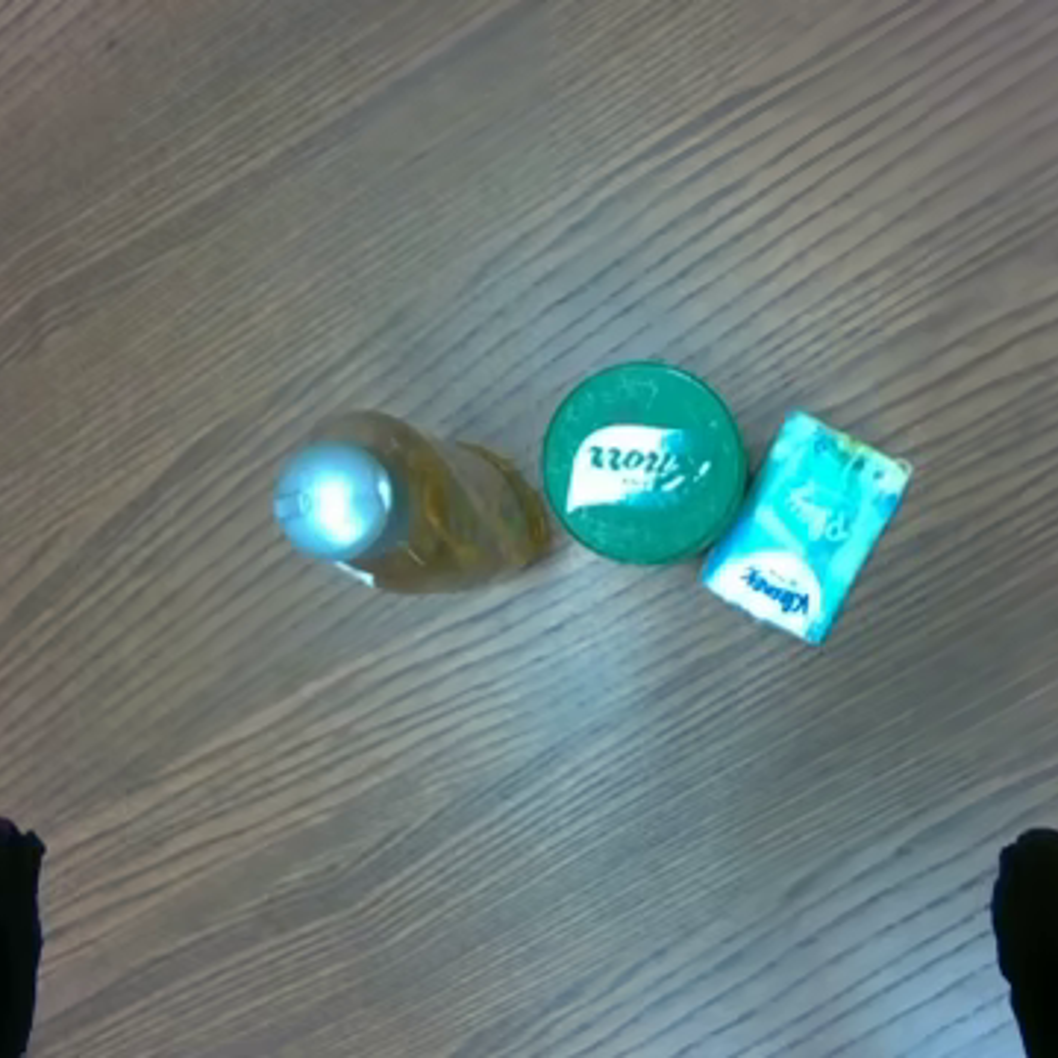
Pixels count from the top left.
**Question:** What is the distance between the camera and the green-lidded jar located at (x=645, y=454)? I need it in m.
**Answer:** 0.297 metres from the camera.

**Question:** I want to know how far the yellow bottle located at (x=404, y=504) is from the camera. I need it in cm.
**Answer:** Close to 24.0 centimetres.

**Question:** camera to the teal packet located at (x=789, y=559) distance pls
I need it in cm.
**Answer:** Close to 34.7 centimetres.

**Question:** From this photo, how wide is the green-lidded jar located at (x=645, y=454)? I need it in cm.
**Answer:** Something like 6.3 centimetres.

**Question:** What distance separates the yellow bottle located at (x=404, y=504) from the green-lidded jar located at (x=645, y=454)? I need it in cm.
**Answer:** Close to 8.9 centimetres.

